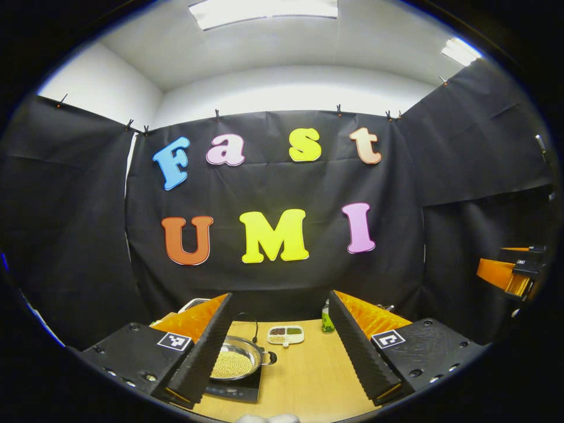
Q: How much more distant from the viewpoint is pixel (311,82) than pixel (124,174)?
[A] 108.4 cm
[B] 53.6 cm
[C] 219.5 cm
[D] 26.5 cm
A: [D]
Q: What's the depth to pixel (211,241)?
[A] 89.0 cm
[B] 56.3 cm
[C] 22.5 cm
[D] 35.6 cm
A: [A]
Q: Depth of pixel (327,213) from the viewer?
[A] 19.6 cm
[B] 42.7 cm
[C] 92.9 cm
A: [C]
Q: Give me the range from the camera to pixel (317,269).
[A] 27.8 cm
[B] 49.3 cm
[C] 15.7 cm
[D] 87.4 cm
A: [D]
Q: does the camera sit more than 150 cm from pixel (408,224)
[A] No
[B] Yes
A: [A]
